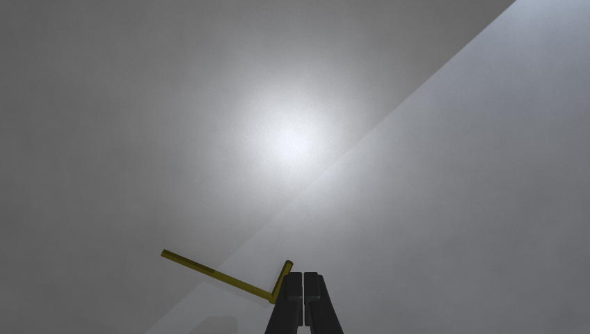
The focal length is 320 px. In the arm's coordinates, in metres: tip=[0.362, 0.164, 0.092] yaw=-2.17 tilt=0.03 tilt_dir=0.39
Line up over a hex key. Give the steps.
Hex key: pixel (230, 279)
Spot straight below the gripper: (304, 252)
Error right in the picture ≈ -0.039 m
Error up in the picture ≈ -0.013 m
Picture right, in the arm's axes = (cos(yaw), sin(yaw)) = (cos(-2.17), sin(-2.17)) = (-0.564, -0.826)
Picture up, in the arm's axes = (-sin(yaw), cos(yaw)) = (0.826, -0.564)
Move = error right * picture right + error up * picture up = -0.039 * (-0.564, -0.826) + (-0.013) * (0.826, -0.564) = (0.011, 0.040) m
Target = tip + move = (0.362, 0.164) + (0.011, 0.040) = (0.373, 0.204) m
Distance to move = sqrt(0.011^2 + 0.040^2) = 0.041 m
Lined up to begin with (within 0.02 m)? 0.041 >= 0.02, so no
